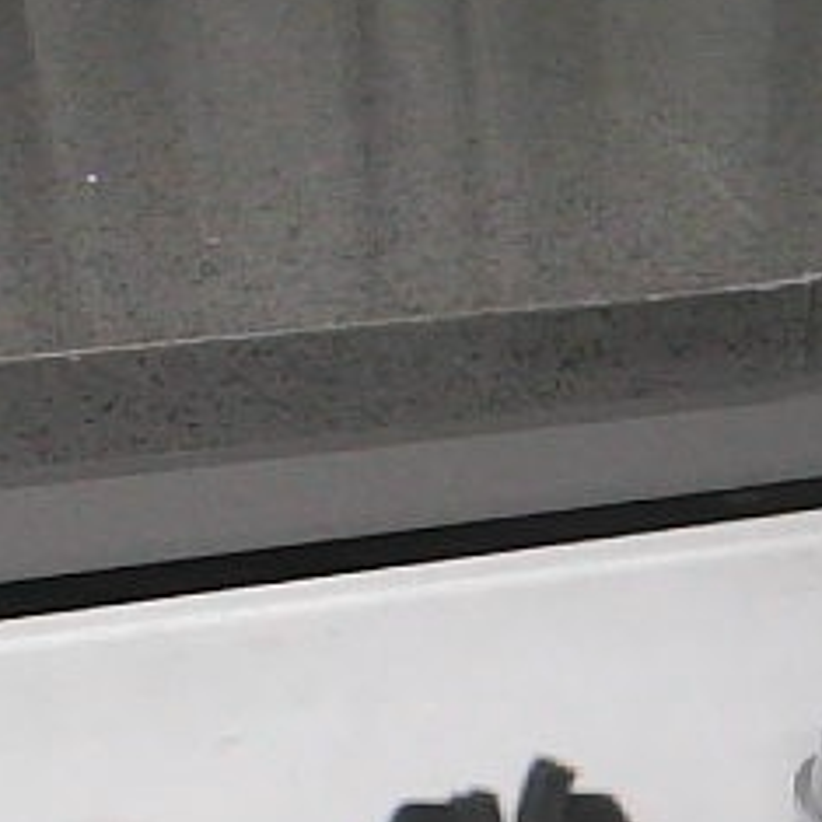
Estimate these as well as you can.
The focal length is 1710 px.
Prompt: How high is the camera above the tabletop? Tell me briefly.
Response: The camera is 325mm above the tabletop.

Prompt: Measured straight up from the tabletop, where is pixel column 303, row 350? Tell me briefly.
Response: Pixel column 303, row 350 is 88mm above the tabletop.

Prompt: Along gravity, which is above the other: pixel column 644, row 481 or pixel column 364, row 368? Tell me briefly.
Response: Of pixel column 644, row 481 and pixel column 364, row 368, pixel column 364, row 368 is higher.

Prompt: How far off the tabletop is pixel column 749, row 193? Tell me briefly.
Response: Measured up from the tabletop, pixel column 749, row 193 is at 95mm.

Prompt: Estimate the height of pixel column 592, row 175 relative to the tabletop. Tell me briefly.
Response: Pixel column 592, row 175 is 94mm above the tabletop.

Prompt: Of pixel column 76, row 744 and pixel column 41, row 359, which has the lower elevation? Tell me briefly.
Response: Of pixel column 76, row 744 and pixel column 41, row 359, pixel column 76, row 744 is lower.

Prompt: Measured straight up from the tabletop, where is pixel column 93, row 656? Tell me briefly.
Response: Relative to the tabletop, the height of pixel column 93, row 656 is 0mm.

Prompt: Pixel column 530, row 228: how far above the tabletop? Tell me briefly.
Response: Pixel column 530, row 228 is 95mm above the tabletop.

